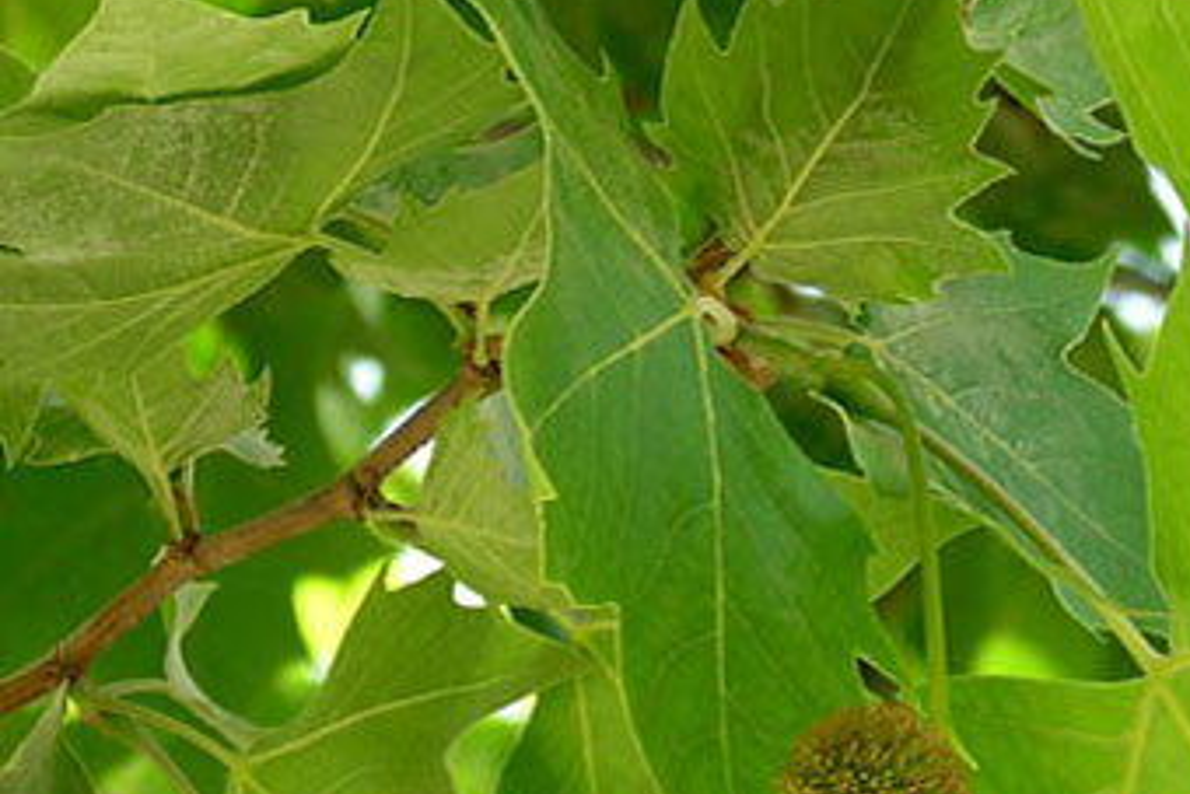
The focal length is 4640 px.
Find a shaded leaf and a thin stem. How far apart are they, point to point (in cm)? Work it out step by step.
Shaded leaf: pixel (694, 491), depth: about 59.3 cm
Thin stem: pixel (925, 557), depth: about 64.3 cm
Difference across the image: about 3.3 cm
Depth difference = 64.3 - 59.3 = 5.0 cm
Total distance = sqrt(difference across the image^2 + depth difference^2) = sqrt(3.3^2 + 5.0^2) = 6.0 cm
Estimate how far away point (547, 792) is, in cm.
66.5
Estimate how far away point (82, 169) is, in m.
0.604
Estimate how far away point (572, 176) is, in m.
0.581
